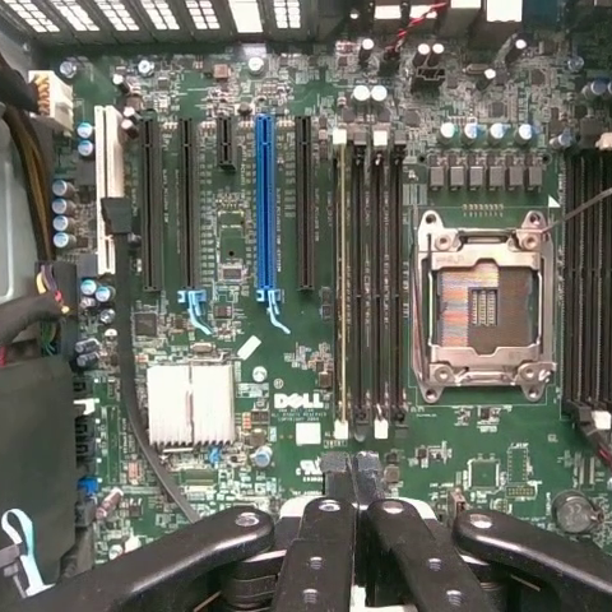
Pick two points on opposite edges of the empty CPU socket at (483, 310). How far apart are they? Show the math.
True span ≈ 8.4 cm
Edge pixels: (482, 229), (484, 386)
Apparent span = sqrt((484 - 482)^2 + (386 - 229)^2) = 157 px
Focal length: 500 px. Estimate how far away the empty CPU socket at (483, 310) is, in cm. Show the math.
Distance = focal length * true span / apparent span = 500 * 8.4 / 157 = 26.8 cm
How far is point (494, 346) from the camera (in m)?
0.27
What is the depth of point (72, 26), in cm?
24.8
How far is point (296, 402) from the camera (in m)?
0.27
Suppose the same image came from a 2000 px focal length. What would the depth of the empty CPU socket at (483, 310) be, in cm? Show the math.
Distance = focal length * true span / apparent span = 2000 * 8.4 / 157 = 107.0 cm
